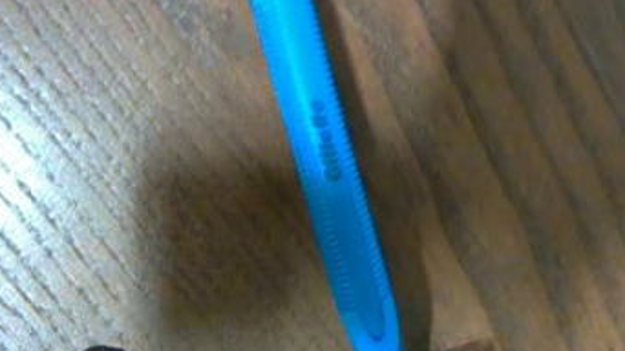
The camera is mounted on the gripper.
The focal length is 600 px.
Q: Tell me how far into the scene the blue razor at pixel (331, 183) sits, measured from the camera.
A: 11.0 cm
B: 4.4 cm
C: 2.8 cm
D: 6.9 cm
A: A
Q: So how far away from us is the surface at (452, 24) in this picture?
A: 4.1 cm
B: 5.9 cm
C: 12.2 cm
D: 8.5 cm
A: C
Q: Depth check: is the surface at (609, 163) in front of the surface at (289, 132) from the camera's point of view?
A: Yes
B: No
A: B
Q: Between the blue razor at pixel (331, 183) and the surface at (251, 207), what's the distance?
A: 2.1 cm.
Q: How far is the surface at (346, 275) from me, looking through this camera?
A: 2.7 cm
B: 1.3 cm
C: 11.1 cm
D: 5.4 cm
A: C
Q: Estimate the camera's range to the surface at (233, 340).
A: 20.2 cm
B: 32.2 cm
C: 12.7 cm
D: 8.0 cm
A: C
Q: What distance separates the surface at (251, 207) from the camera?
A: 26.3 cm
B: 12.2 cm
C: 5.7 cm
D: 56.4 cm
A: B
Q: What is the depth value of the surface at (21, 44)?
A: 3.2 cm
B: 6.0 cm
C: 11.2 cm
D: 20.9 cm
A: C
